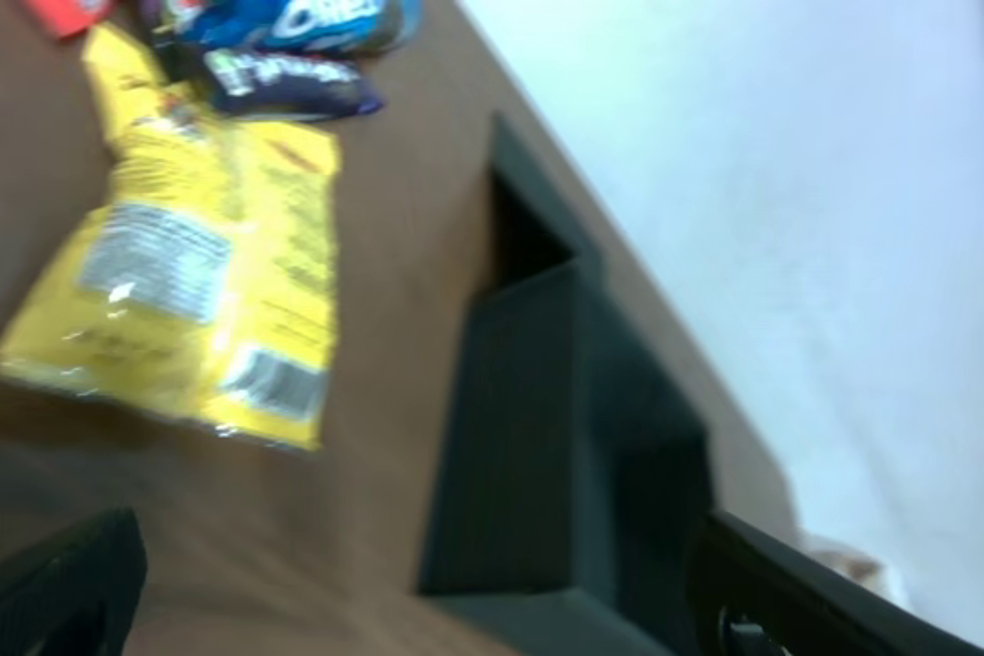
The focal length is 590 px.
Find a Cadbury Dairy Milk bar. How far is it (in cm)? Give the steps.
Location: (261, 84)
Edge pixels: (280, 120), (286, 54)
Size in the image = √((286 − 280)² + (120 − 54)²) = 66 px
Real size ≈ 3.0 cm
Distance from the camera = focal length × real size / size in the image = 590 × 3.0 / 66 = 26.8 cm
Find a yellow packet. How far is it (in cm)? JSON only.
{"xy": [175, 319], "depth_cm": 18.0}
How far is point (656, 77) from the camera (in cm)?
59.4
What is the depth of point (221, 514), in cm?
21.1
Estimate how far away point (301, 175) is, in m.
0.25
